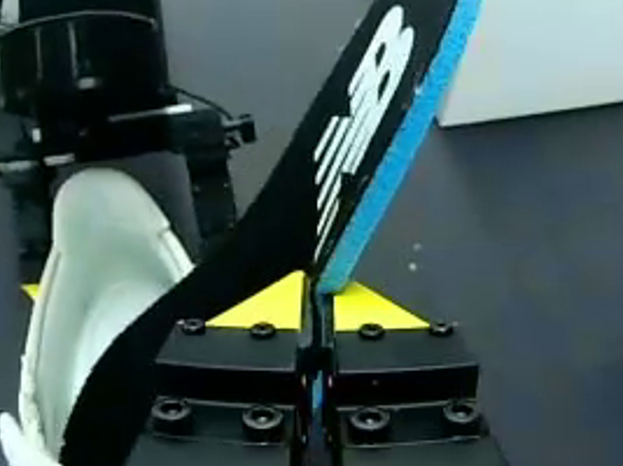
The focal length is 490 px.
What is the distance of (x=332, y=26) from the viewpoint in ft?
1.463

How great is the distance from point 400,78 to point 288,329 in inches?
2.22

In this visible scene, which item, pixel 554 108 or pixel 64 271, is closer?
pixel 64 271

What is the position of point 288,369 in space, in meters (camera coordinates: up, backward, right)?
(-0.024, -0.083, -0.004)

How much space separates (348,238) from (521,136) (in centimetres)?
31.5

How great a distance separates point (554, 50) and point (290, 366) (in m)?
0.335

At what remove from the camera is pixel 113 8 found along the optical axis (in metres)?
0.198

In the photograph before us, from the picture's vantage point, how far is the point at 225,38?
431 millimetres

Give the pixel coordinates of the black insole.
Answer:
[365,113]

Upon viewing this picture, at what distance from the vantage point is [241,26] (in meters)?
0.443

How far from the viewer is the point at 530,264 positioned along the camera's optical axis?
303 mm

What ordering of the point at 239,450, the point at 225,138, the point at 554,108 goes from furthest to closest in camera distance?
the point at 554,108 > the point at 225,138 > the point at 239,450

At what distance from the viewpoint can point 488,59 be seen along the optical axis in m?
0.315

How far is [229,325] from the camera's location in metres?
0.095

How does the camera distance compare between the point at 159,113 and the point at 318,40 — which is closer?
the point at 159,113

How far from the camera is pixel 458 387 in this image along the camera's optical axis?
8.4 centimetres

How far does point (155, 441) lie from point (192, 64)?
39.1cm

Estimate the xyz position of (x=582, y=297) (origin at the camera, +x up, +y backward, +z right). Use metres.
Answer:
(-0.051, -0.288, 0.173)
